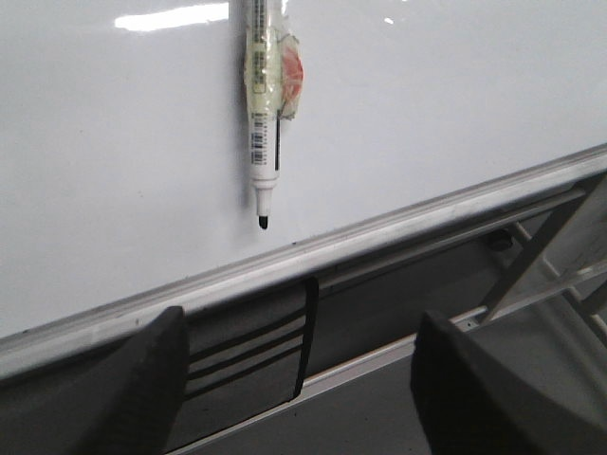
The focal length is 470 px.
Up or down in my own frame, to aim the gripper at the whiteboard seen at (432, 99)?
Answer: Up
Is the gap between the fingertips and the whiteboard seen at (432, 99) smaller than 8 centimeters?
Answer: No
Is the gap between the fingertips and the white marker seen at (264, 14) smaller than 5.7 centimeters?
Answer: No
